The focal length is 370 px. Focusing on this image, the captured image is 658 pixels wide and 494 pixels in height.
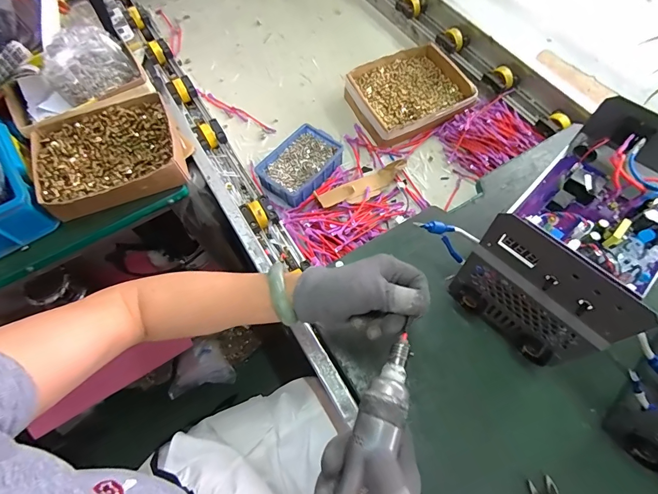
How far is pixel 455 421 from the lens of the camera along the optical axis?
0.44m

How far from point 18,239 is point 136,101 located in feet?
0.93

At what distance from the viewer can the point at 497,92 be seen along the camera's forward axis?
0.74 metres

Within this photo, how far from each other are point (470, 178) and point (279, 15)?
64.6cm

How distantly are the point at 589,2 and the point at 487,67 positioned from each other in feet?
0.92

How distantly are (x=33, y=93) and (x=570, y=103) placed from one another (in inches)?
38.34

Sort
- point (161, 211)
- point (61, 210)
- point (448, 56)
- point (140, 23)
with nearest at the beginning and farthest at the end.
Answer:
point (61, 210) → point (161, 211) → point (448, 56) → point (140, 23)

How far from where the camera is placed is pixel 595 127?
1.360ft

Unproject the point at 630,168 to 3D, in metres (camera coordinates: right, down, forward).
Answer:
(0.312, -0.081, 0.381)

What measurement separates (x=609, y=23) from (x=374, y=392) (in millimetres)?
908

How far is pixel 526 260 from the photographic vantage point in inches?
14.21

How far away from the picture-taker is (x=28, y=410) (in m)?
0.26

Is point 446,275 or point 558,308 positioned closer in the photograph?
point 558,308

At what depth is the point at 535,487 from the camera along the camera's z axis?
39.6 centimetres

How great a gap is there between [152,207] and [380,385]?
0.47 metres

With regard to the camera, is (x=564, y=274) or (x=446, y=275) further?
(x=446, y=275)

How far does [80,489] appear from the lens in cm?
23.5

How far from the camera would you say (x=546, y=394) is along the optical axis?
0.44 metres

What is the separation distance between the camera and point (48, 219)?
22.18 inches

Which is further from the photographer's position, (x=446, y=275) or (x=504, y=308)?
(x=446, y=275)

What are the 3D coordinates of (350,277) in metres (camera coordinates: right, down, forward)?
(0.022, 0.030, 0.369)

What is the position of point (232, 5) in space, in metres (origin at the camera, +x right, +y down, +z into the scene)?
(-0.249, -0.624, 0.954)

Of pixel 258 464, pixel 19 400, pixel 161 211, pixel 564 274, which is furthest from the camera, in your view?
pixel 161 211
